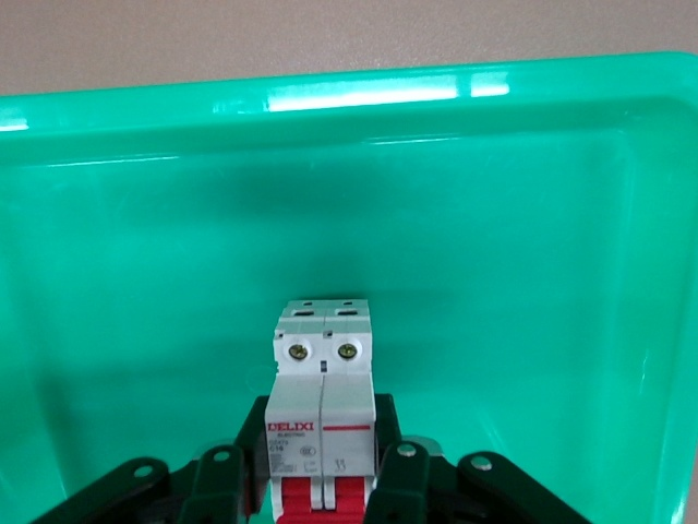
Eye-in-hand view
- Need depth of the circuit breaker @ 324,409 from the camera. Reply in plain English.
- It's 0.14 m away.
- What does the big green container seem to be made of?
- Smooth, shiny plastic
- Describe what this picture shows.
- A black gripper holds a white DELIXI circuit breaker with a red switch over a shiny green bin on a beige surface.
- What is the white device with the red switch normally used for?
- Cutting off power during an electrical fault
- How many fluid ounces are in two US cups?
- 16 fluid ounces
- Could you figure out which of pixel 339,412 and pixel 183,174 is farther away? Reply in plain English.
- Pixel 183,174 is the more distant one.
